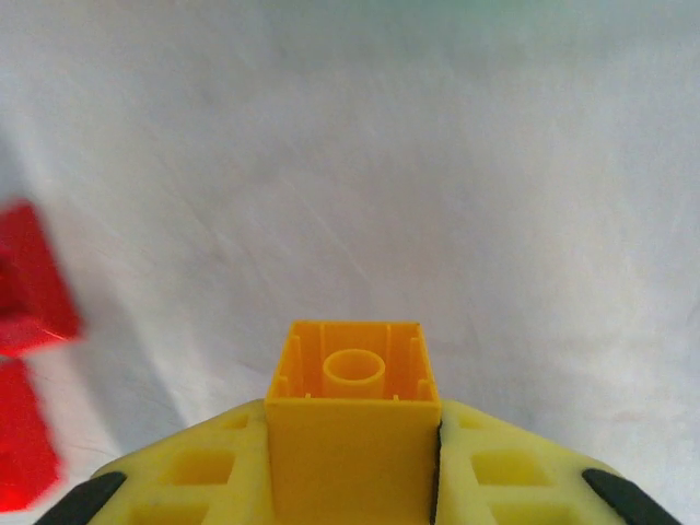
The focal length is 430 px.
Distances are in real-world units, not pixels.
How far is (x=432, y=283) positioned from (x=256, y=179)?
8.0 centimetres

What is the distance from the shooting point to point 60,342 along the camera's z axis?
0.639 ft

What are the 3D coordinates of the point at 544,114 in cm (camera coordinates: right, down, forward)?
(7.1, -5.3, 15.2)

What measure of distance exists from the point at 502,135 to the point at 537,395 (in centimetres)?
10.3

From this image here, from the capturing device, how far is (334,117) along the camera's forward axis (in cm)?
16.1

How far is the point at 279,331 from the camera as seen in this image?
180 mm

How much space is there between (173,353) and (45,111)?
0.11 metres

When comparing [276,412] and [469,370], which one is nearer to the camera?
[276,412]

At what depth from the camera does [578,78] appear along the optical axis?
0.486 feet

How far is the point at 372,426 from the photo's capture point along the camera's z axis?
74mm

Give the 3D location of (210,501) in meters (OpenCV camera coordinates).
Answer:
(-0.018, 0.032, 0.057)

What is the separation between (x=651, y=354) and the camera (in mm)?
163

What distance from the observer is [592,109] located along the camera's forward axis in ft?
0.49

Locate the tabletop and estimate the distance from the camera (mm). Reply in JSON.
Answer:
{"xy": [492, 163], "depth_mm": 157}

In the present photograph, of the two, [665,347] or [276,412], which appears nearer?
[276,412]

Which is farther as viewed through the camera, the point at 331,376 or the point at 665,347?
the point at 665,347

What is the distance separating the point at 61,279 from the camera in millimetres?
185

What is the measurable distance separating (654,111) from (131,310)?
0.22 m
